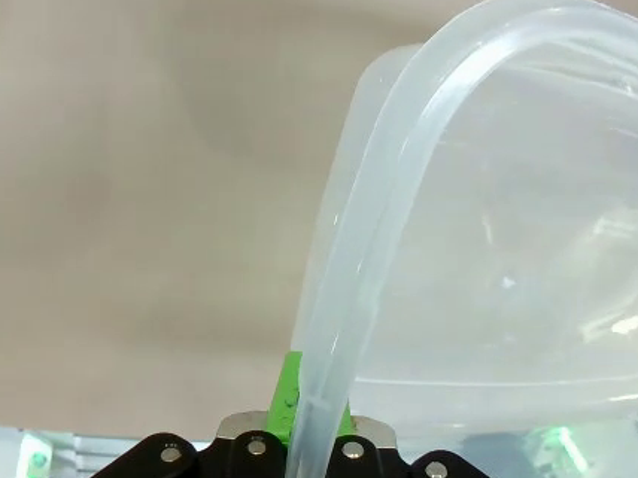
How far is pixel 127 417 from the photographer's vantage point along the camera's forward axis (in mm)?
358

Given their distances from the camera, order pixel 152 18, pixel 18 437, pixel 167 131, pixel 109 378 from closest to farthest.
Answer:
pixel 152 18, pixel 167 131, pixel 109 378, pixel 18 437

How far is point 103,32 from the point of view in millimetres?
254

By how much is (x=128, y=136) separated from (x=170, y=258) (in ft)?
0.257

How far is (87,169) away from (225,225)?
8.8 cm

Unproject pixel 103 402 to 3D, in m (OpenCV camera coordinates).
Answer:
(-0.151, 0.115, 0.348)

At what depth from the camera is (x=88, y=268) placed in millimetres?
306

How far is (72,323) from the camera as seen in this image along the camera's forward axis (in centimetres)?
31.7

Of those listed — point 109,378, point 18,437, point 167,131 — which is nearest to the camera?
point 167,131

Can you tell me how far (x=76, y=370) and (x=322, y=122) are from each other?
22.8 cm

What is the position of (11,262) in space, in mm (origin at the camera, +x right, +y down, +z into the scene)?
(-186, 13, 291)

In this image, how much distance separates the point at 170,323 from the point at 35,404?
124 millimetres

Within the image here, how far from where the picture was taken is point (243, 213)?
0.316 metres

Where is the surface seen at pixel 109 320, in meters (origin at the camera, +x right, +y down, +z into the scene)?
(-0.133, 0.052, 0.323)

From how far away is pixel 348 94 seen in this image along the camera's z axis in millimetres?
301

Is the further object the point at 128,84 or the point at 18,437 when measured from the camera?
the point at 18,437

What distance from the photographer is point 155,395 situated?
0.354 meters

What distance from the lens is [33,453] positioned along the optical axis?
485 mm

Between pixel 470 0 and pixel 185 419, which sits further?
pixel 185 419

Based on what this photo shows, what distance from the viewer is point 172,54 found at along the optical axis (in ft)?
0.881

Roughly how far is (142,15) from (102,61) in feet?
0.107

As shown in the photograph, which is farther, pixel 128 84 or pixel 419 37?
pixel 419 37

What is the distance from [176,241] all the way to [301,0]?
156mm
